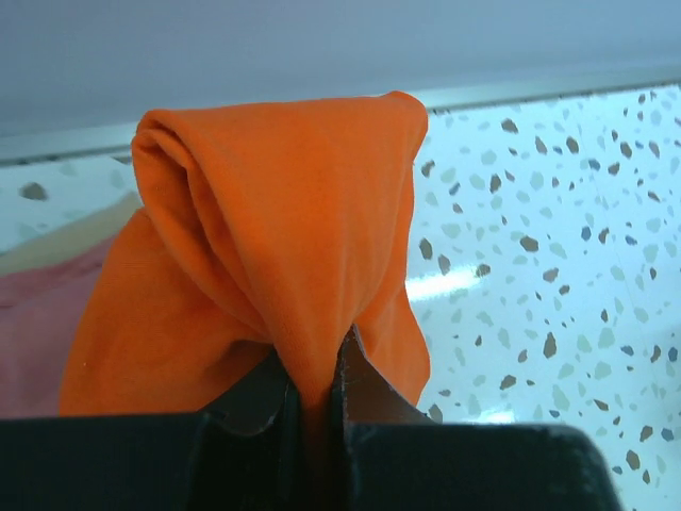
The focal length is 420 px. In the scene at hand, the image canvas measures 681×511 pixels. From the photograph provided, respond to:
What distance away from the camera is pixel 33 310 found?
0.870ft

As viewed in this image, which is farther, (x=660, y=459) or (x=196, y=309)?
(x=660, y=459)

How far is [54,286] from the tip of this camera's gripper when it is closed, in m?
0.231

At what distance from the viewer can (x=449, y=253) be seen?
397mm

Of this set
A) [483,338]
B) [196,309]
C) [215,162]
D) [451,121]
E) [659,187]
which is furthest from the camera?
[659,187]

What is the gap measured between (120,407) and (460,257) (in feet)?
1.087

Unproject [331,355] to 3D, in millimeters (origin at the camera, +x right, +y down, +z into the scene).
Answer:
(-4, 23, 98)

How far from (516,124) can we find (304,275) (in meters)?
0.414

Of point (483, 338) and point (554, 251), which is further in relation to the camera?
point (554, 251)

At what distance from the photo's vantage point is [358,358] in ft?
0.340

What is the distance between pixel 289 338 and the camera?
3.77 inches

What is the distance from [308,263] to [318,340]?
0.019 meters

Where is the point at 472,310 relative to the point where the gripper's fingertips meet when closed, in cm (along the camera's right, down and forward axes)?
(12.7, 2.4, 24.5)

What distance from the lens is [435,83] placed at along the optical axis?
41.4cm

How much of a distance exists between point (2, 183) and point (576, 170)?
1.761 ft

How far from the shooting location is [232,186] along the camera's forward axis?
0.328ft

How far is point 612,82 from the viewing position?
480 mm

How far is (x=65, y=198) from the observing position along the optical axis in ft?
1.091

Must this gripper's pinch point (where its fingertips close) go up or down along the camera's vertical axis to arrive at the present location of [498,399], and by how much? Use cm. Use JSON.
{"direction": "down", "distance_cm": 10.7}

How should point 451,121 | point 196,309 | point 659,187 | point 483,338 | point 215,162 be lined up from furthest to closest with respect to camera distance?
point 659,187, point 451,121, point 483,338, point 196,309, point 215,162

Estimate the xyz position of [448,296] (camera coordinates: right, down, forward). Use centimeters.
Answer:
(9.5, 3.5, 39.0)

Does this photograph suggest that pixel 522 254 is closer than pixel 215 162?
No

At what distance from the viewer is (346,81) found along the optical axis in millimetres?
375

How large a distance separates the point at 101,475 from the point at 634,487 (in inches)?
20.28

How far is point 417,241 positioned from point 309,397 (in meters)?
0.321

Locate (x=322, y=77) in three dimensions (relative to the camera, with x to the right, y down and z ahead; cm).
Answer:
(-2.1, -15.8, 35.9)

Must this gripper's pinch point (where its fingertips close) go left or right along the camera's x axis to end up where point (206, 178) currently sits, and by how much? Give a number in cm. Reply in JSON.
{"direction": "left", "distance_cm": 2.6}
